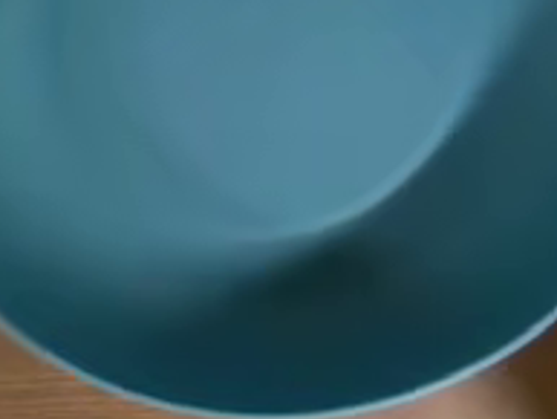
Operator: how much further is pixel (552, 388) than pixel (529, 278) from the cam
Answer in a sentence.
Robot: The camera's distance to pixel (552, 388) is greater than its distance to pixel (529, 278) by 3.6 cm.
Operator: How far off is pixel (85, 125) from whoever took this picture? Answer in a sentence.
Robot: The distance from the camera to pixel (85, 125) is 26.2 cm.
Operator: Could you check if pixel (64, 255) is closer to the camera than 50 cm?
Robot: yes
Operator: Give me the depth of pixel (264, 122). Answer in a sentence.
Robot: The camera sees pixel (264, 122) at a depth of 26.8 cm.
